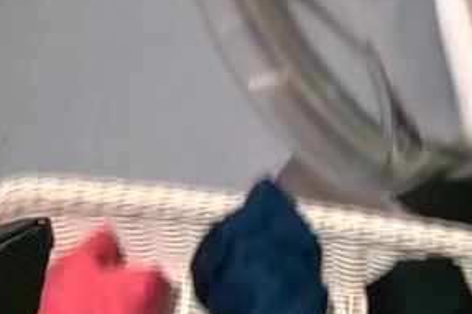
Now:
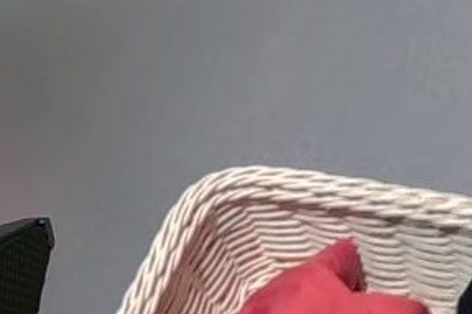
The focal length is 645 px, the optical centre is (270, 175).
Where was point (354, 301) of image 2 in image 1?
[105, 277]
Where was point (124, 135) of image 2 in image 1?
out of view
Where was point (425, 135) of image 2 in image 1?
[203, 88]
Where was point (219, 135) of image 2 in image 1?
[11, 97]
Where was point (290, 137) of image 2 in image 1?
[81, 96]
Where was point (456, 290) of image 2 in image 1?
[183, 256]
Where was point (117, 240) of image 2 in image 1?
out of view
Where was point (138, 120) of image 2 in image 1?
out of view
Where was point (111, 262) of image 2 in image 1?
out of view
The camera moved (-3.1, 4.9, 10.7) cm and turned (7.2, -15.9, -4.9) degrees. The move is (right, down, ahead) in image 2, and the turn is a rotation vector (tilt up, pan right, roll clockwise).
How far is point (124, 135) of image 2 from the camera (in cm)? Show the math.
In image 1: out of view, so can't triangulate
Estimated depth ~ 106.3 cm
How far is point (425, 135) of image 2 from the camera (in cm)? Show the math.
In image 1: (203, 88)
Lens distortion: small
Without the rotation = (203, 88) rotated by (-7.2, 15.9, 4.9) degrees = (387, 172)
Parallax in x = 387 - 425 = -38 px
Pixels from centre = 387 - 270 = 117 px
Depth = (focal length * move right - pixels from centre * move ahead) / parallax = (645 * (-3.1) - 117 * 10.7) / (-38) = (-1999.5 - 1251.9) / (-38) = -3251.4 / (-38) = 85.6 cm
